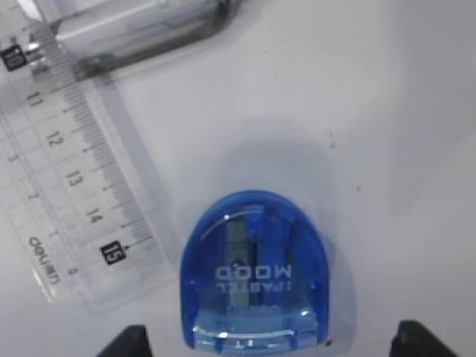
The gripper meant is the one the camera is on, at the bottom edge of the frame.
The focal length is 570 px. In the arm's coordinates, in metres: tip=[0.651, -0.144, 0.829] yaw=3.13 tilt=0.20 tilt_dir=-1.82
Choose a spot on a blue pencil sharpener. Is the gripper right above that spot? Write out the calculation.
Blue pencil sharpener: pixel (255, 268)
Where the gripper would land: (264, 312)
Error right in the picture: about -0.002 m
Error up in the picture: about 0.011 m
Picture right, in the arm's axes = (cos(yaw), sin(yaw)) = (cos(3.13), sin(3.13)) = (-1.000, 0.012)
Picture up, in the arm's axes = (-sin(yaw), cos(yaw)) = (-0.012, -1.000)
Move = error right * picture right + error up * picture up = -0.002 * (-1.000, 0.012) + 0.011 * (-0.012, -1.000) = (0.002, -0.011) m
Target = tip + move = (0.651, -0.144) + (0.002, -0.011) = (0.653, -0.155) m
Length of the move = sqrt(0.002^2 + (-0.011)^2) = 0.011 m
Lined up (within 0.02 m)? 0.011 < 0.02, so yes
